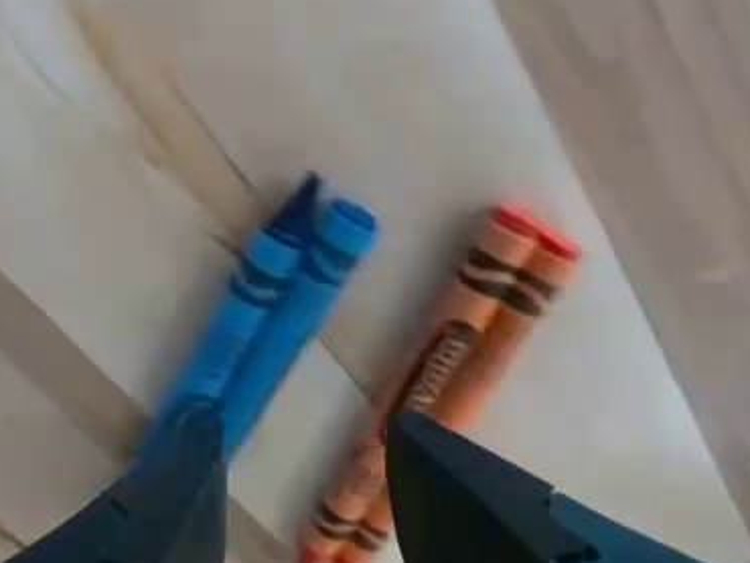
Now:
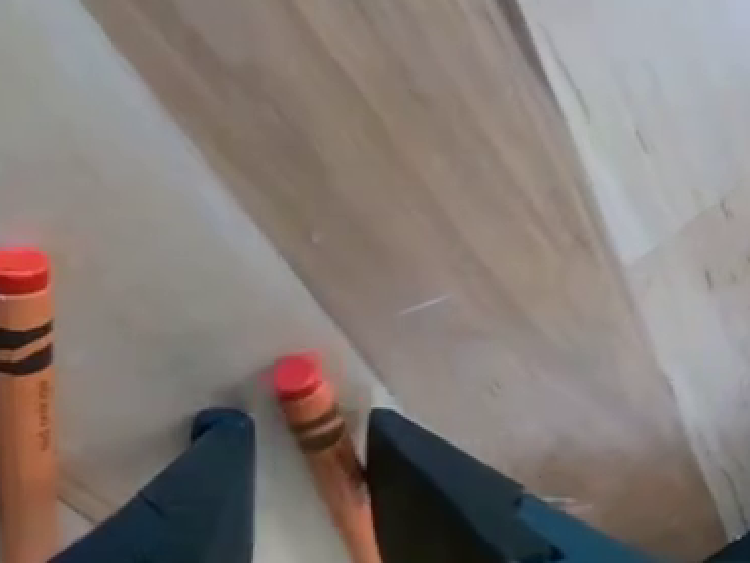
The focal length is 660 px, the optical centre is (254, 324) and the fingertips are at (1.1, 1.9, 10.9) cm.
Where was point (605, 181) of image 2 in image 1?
out of view
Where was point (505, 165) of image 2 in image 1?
out of view
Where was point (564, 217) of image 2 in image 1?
out of view
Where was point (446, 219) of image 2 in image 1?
[748, 200]
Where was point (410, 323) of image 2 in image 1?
[694, 288]
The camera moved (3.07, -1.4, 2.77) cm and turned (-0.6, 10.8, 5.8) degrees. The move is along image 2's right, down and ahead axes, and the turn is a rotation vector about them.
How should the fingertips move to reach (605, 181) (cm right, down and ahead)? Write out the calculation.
In image 1: out of view, so can't triangulate
Depth: about 9.8 cm
Right of the camera = (x - centre x) * depth / focal length = (605 - 254) * 9.8 / 660 = 5.2 cm
Down from the camera = (y - centre y) * depth / focal length = (181 - 324) * 9.8 / 660 = -2.1 cm
Offset = (right, down, depth) - fingertips = (5.2, -2.1, 9.8) - (1.1, 1.9, 10.9) = (4.1, -4.0, -1.1) cm
Between the fingers? no
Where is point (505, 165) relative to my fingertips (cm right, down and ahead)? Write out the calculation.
In image 1: out of view, so can't triangulate
Depth: about 9.2 cm
Right of the camera = (x - centre x) * depth / focal length = (505 - 254) * 9.2 / 660 = 3.5 cm
Down from the camera = (y - centre y) * depth / focal length = (165 - 324) * 9.2 / 660 = -2.2 cm
Offset = (right, down, depth) - fingertips = (3.5, -2.2, 9.2) - (1.1, 1.9, 10.9) = (2.4, -4.1, -1.7) cm
Between the fingers? no
